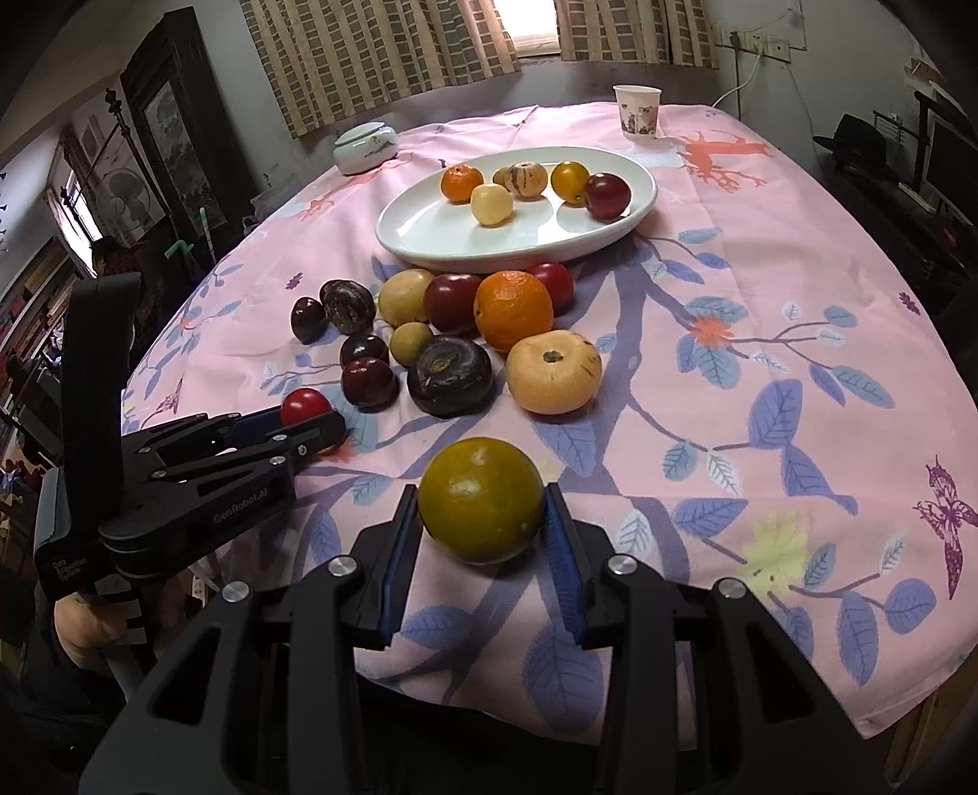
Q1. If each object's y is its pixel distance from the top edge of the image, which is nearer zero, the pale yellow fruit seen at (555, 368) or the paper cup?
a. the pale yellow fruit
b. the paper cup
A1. b. the paper cup

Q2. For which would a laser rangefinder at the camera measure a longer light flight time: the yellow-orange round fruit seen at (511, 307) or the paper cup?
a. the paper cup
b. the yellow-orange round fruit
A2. a. the paper cup

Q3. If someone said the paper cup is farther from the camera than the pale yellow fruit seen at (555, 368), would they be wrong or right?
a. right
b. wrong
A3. a. right

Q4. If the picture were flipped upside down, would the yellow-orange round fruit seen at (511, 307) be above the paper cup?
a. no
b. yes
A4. b. yes

